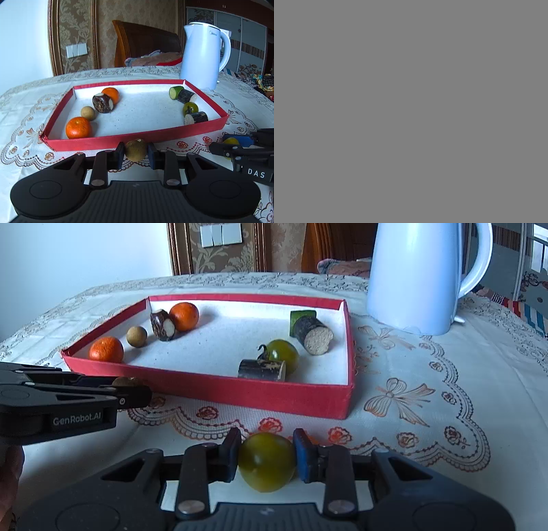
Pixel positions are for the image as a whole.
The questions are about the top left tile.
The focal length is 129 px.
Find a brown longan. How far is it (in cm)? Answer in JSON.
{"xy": [136, 150], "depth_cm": 13.6}
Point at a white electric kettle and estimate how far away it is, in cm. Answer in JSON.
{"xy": [204, 56], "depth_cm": 34.7}
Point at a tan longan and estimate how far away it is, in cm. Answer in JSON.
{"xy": [87, 113], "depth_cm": 22.3}
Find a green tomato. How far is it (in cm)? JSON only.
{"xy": [190, 108], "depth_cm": 22.3}
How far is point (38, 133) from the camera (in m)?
0.20
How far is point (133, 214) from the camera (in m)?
0.04
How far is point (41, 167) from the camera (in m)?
0.14
